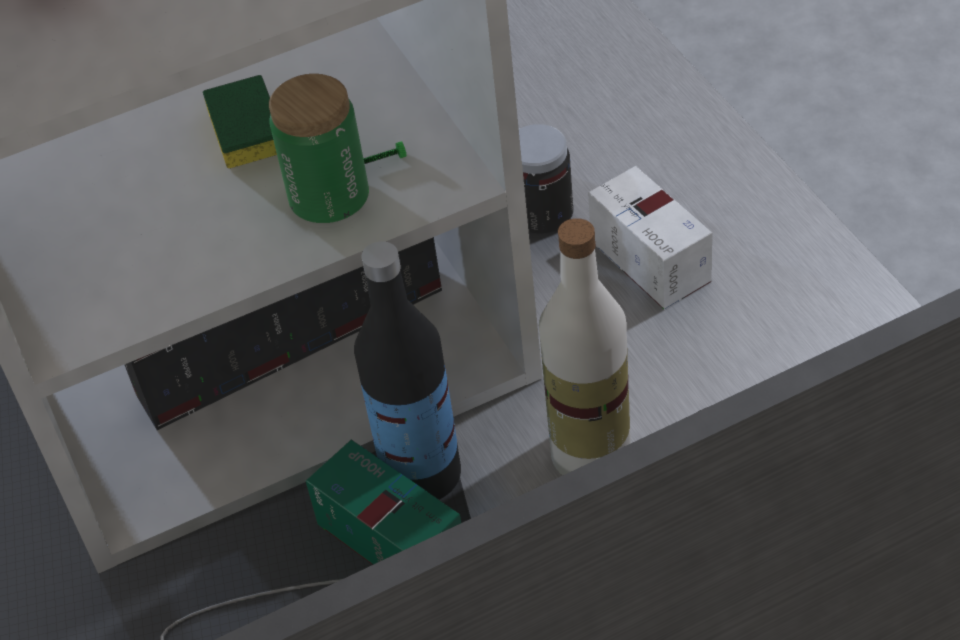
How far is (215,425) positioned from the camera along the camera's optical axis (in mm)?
1662

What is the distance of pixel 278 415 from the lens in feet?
5.455

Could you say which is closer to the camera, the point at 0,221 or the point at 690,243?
the point at 0,221

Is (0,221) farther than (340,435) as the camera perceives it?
No

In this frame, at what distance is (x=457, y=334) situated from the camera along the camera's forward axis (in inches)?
67.37

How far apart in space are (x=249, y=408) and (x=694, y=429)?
2.299 feet

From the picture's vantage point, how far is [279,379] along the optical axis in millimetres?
1693

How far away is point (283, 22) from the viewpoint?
4.163 feet

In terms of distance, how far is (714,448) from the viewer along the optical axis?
107.9cm

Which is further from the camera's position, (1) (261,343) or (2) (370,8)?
(1) (261,343)

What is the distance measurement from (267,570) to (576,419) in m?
0.316

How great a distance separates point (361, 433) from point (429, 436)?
0.424 ft

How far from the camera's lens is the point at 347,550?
5.162 feet

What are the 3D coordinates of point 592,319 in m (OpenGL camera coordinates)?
(0.095, 0.000, -1.447)

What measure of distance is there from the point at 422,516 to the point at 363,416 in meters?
0.179

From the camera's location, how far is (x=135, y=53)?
1.260 m

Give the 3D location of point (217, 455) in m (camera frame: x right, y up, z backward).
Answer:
(-0.251, -0.130, -1.637)
